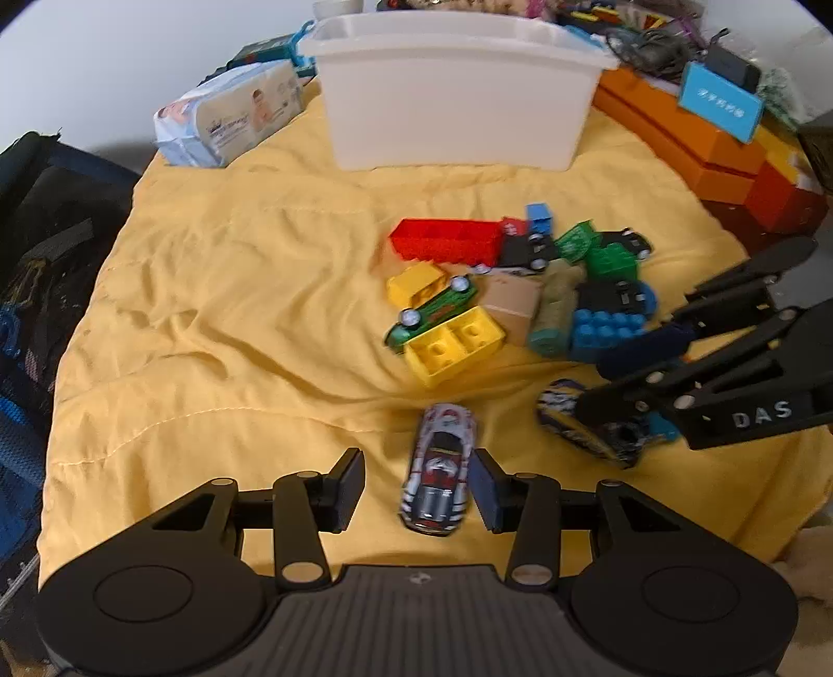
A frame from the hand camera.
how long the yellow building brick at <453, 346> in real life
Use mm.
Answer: Approx. 56 mm
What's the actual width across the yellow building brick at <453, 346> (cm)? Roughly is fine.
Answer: Approx. 3 cm
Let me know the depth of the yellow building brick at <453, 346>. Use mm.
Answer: Approx. 211 mm
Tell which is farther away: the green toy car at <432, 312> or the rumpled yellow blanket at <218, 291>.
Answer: The rumpled yellow blanket
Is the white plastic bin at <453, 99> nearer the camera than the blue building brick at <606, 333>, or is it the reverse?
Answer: The blue building brick
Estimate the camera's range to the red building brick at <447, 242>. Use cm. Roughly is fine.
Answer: Approx. 24 cm
